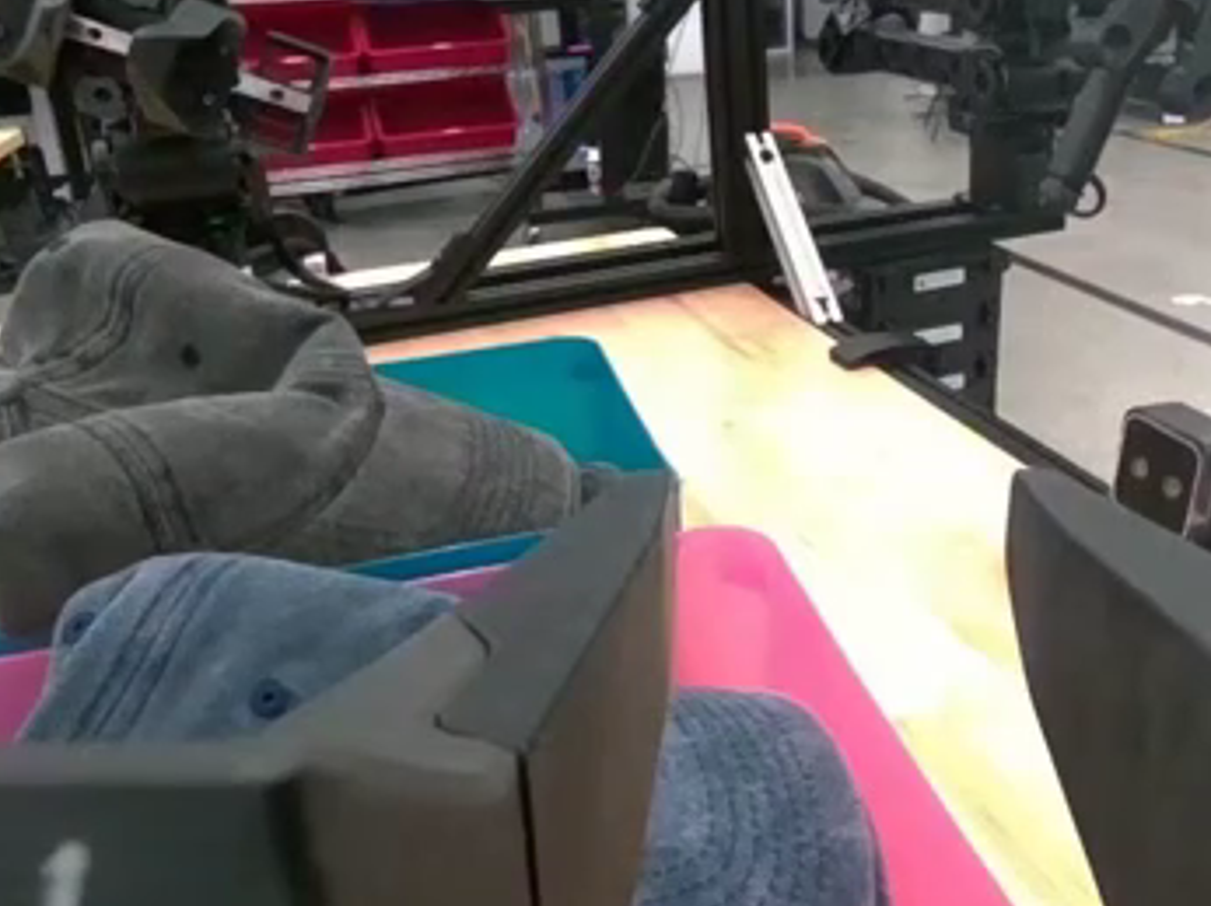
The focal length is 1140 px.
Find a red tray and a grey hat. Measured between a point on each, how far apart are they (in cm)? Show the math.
Red tray: at (421, 36), depth ≈ 368.4 cm
Grey hat: at (187, 425), depth ≈ 34.3 cm
Gap across the image ≈ 132.7 cm
Depth gap = 368.4 − 34.3 = 334.1 cm
Total distance = √(gap across the image² + depth gap²) = √(132.7² + 334.1²) = 359.5 cm
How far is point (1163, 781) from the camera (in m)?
0.076
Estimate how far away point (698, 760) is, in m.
0.255
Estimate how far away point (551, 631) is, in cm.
7.3
